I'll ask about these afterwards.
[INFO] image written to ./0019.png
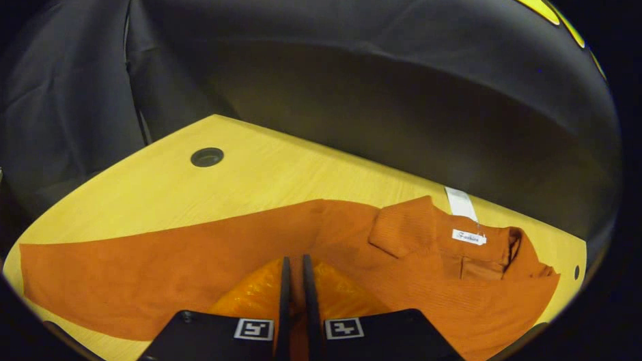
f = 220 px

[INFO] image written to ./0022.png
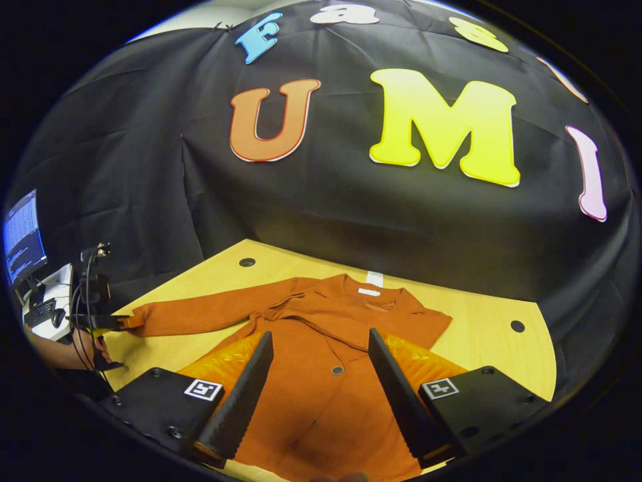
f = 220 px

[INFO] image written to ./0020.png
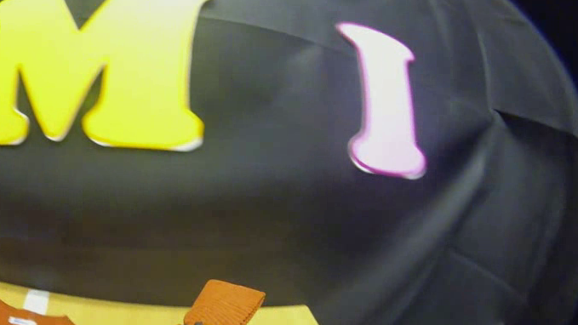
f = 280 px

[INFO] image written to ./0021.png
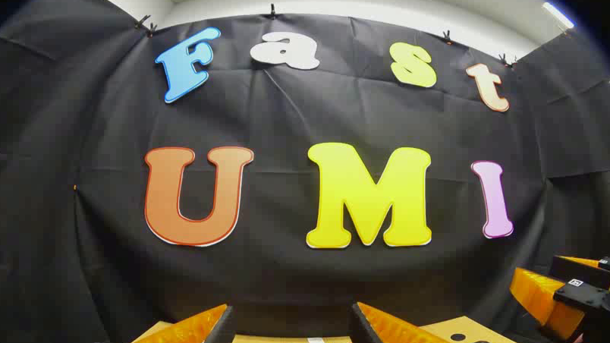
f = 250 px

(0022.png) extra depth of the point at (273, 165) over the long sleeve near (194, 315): 15 centimeters.
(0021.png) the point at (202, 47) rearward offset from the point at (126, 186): 14 centimeters.
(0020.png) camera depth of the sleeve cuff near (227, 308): 13 centimeters.
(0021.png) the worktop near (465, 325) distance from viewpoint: 52 centimeters.
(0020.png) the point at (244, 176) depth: 37 centimeters.
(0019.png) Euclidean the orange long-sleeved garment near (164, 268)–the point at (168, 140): 28 centimeters.
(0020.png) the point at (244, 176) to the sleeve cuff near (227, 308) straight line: 25 centimeters.
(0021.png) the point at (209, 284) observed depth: 53 centimeters.
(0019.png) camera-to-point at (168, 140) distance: 32 centimeters.
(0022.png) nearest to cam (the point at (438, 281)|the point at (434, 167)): The point at (434, 167).
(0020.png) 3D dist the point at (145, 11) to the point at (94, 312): 57 centimeters.
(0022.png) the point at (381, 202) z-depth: 49 centimeters.
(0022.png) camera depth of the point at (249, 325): 40 centimeters.
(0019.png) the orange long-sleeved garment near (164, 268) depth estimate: 15 centimeters.
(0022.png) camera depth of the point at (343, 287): 53 centimeters.
